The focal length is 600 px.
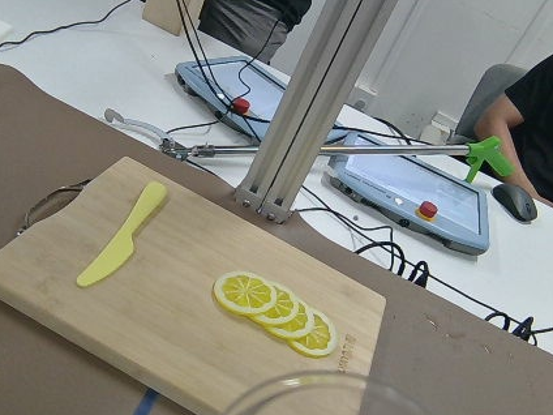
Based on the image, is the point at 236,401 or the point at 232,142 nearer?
the point at 236,401

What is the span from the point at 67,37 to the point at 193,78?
0.811ft

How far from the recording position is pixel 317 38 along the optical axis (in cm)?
58.9

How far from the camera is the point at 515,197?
4.109 feet

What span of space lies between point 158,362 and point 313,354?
14.2 cm

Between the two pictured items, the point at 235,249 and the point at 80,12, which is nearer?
the point at 235,249

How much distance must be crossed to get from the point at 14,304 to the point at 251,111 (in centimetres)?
66.6

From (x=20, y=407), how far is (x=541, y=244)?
103.4 centimetres

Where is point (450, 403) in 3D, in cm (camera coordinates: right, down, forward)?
(16.9, 19.0, 59.1)

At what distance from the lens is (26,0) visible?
115.7cm

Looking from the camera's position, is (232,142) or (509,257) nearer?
(232,142)

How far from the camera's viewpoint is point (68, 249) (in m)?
0.53

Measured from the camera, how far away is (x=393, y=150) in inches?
43.72

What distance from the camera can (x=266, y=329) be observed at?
54.2cm

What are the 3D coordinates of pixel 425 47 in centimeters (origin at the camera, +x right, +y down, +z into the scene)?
(60.5, -64.8, 244.2)

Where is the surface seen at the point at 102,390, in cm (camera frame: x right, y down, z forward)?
(-13.1, 13.8, 45.6)

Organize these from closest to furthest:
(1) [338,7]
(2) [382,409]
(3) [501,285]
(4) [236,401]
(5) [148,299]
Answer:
(2) [382,409] → (4) [236,401] → (5) [148,299] → (1) [338,7] → (3) [501,285]

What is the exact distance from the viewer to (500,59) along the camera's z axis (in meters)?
2.39

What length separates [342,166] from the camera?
1059 millimetres

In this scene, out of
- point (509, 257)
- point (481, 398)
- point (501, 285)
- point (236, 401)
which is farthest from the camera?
point (509, 257)

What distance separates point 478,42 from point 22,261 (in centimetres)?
224.7

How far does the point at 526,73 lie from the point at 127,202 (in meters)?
1.40

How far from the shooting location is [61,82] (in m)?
0.97
